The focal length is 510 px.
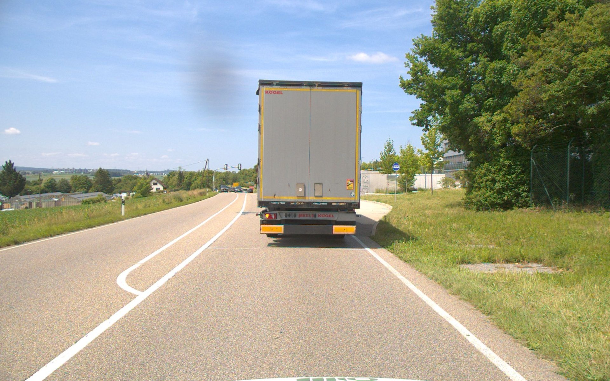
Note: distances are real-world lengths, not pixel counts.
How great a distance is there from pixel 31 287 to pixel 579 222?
45.7ft

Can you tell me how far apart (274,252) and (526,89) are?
431 inches

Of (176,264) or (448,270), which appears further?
(176,264)

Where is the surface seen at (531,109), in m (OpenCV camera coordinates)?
(9.08, -3.03, 21.02)

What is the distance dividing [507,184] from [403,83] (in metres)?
6.96

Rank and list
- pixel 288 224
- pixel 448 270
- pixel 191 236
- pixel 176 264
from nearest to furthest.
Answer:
pixel 448 270 < pixel 176 264 < pixel 288 224 < pixel 191 236

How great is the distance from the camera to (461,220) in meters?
18.9

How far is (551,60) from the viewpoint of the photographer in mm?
16539

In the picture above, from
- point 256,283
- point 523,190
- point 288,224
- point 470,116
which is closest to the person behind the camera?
point 256,283

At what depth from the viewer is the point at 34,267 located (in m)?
9.39

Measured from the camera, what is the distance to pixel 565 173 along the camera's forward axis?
2183 cm

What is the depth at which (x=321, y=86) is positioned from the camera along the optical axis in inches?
480

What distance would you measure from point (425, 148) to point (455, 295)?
3448 cm

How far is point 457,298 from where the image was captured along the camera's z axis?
711cm

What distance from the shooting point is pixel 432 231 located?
16275 mm

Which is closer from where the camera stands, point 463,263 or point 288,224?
point 463,263

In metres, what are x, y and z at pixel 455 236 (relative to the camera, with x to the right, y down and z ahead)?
(4.34, 1.39, 15.31)

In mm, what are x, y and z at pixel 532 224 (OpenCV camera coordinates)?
(6912, 1105, 15898)

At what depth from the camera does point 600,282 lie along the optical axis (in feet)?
24.5

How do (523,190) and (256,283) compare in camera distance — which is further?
(523,190)

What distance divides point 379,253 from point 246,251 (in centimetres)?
307

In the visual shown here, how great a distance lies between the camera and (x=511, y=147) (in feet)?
71.6

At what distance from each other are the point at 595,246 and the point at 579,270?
2981 millimetres
